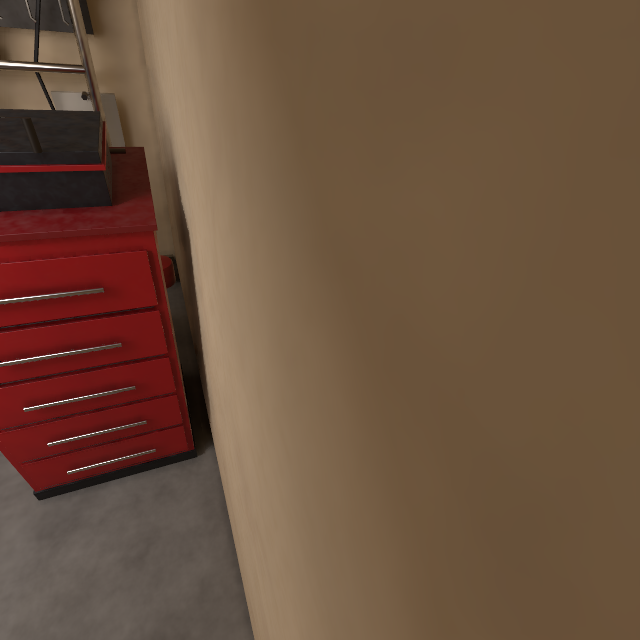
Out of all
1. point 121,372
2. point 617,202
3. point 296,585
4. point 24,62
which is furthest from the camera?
point 24,62

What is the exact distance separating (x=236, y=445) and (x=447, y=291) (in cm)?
105.1

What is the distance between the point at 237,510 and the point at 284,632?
2.488ft

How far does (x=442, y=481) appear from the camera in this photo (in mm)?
178

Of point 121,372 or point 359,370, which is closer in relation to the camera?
point 359,370

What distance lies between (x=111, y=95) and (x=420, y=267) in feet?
11.326

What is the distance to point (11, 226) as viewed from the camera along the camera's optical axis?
1.233 metres

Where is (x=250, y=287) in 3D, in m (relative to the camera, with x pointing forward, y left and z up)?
(0.527, 0.096, 0.045)

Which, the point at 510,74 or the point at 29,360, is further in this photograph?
the point at 29,360

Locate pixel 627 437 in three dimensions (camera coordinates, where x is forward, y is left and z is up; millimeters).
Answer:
(98, -79, -30)

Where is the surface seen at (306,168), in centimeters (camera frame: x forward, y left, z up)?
(27.0, 1.0, 10.7)

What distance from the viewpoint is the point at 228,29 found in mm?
410

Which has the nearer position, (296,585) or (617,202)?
(617,202)

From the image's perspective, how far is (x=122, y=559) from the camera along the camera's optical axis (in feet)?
6.619

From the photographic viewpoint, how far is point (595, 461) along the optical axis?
0.107 meters

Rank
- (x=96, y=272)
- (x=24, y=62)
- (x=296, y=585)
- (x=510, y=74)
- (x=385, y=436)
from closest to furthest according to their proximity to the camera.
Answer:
(x=510, y=74) < (x=385, y=436) < (x=296, y=585) < (x=96, y=272) < (x=24, y=62)

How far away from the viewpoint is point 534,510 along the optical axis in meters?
0.130

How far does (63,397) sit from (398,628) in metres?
1.913

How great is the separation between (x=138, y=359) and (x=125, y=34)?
2.449 m

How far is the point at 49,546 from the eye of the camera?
6.625 feet

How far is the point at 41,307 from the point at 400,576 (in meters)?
1.597

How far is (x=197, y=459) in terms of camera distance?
8.080 feet

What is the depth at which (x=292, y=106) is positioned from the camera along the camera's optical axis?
27.5 cm
